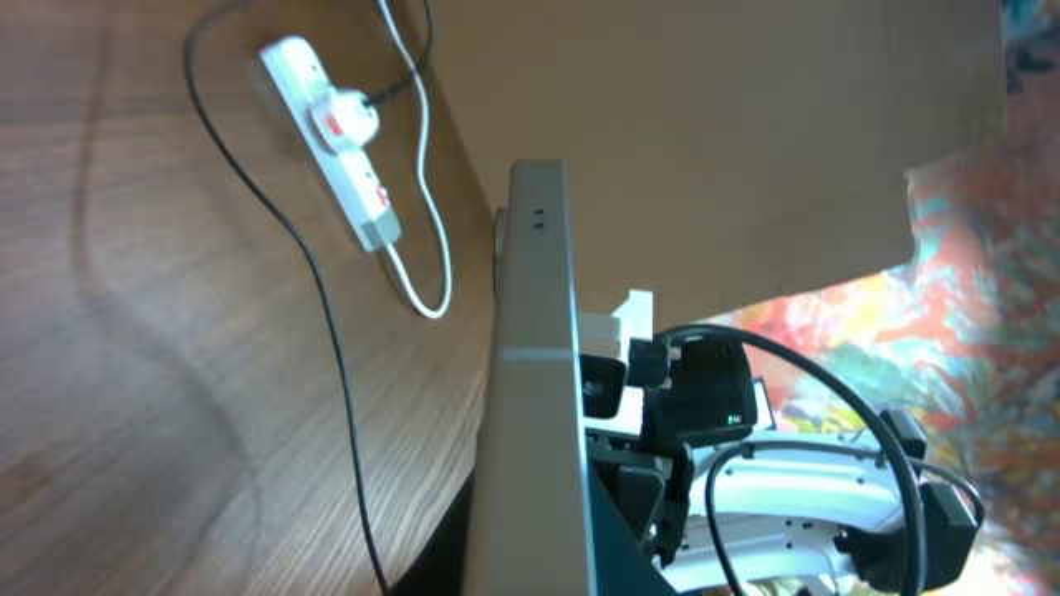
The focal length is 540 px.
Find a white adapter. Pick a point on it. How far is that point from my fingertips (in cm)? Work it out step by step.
Where the fingertips would meet: pixel (525, 489), depth ≈ 9.5 cm
White adapter: pixel (337, 121), depth ≈ 46.7 cm
Ahead = object depth - fingertip depth = 46.7 - 9.5 = 37.2 cm
Right of the fingertips ≈ -16.9 cm
Down from the fingertips ≈ -18.9 cm
Total distance = √(ahead² + right² + down²) = √(37.2² + (-16.9)² + (-18.9)²) = 45.0 cm
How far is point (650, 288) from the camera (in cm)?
96.1
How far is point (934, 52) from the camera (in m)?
0.737
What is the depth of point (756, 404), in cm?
30.0
